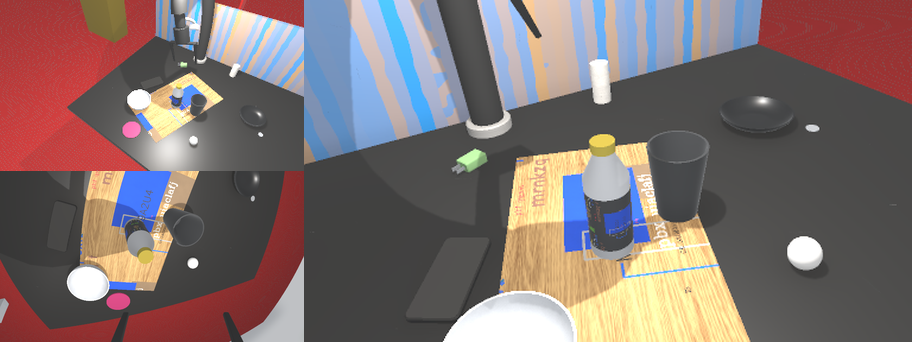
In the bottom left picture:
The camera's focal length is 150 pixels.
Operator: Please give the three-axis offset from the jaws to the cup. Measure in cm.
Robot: 3.5 to the right, 2.4 up, 30.0 forward
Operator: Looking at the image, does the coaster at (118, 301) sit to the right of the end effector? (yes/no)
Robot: no
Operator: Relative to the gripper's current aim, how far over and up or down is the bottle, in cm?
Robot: 6.8 to the left, 2.9 up
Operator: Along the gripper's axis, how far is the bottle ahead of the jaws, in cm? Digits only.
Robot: 16.4
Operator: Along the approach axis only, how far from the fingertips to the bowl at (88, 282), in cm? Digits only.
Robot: 24.7
